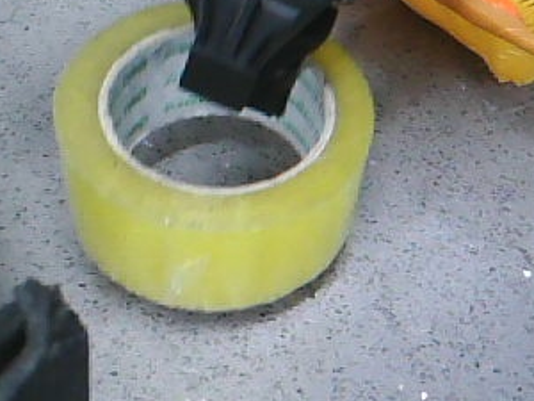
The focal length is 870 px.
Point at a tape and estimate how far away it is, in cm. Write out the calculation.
Location: (198, 246)
Edges: (56, 124), (354, 201)
Apparent size = √((354 − 56)² + (201 − 124)²) = 308 px
Real size ≈ 10.7 cm
Depth = focal length × real size / apparent size = 870 × 10.7 / 308 = 30.2 cm
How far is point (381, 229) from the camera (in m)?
0.364
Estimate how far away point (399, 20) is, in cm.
45.6
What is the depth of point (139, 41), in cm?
33.5
